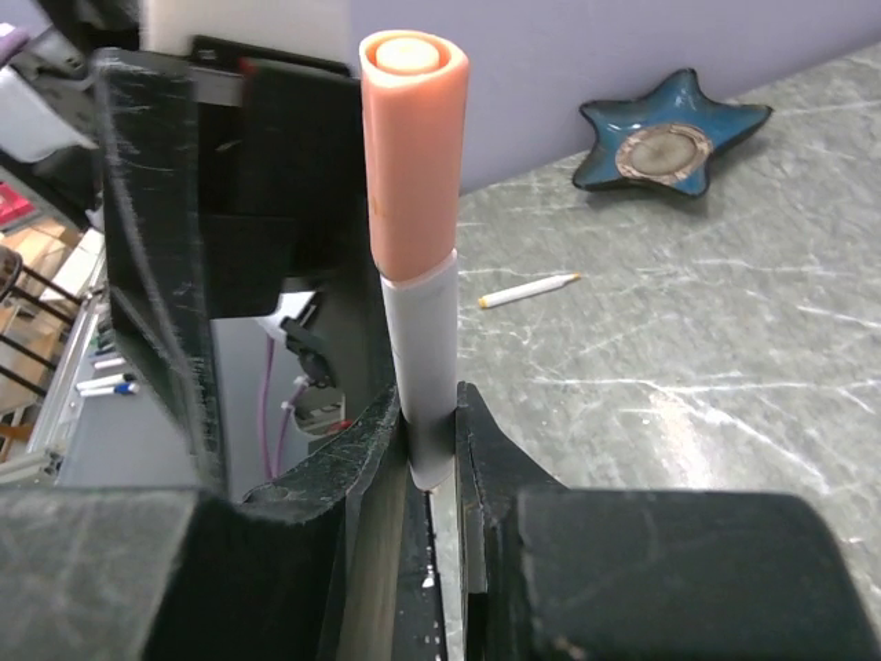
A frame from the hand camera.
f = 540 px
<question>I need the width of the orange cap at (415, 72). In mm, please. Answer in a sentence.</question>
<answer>The physical width of the orange cap at (415, 72) comes out to 12 millimeters.</answer>
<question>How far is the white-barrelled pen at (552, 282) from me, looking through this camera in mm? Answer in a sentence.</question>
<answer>The white-barrelled pen at (552, 282) has a depth from the camera of 590 millimeters.</answer>
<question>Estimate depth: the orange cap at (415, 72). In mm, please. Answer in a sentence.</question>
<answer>Seen from the camera, the orange cap at (415, 72) lies at a depth of 58 millimeters.</answer>
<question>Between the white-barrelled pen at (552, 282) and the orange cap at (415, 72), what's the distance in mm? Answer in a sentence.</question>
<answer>The distance separating the white-barrelled pen at (552, 282) and the orange cap at (415, 72) is roughly 544 millimeters.</answer>
